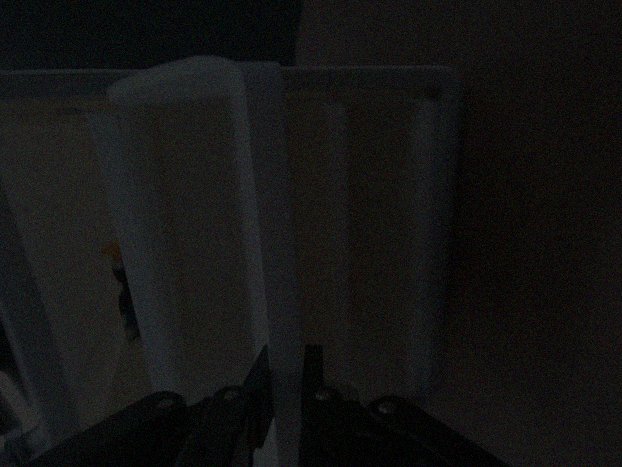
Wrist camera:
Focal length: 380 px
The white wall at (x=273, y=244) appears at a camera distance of 12.5 centimetres.
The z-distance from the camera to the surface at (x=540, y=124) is 20.1 centimetres.
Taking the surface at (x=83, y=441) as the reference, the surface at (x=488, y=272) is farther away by 15.7 centimetres.
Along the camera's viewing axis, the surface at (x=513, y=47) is 21.2 centimetres out.
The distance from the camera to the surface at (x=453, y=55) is 26.1 centimetres.
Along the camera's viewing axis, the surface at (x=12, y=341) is 21.7 centimetres out.
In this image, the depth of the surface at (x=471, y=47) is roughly 24.4 centimetres.
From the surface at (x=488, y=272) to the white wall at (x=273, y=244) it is 18.6 centimetres.
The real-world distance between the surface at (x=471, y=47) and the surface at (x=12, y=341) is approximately 33.5 centimetres.
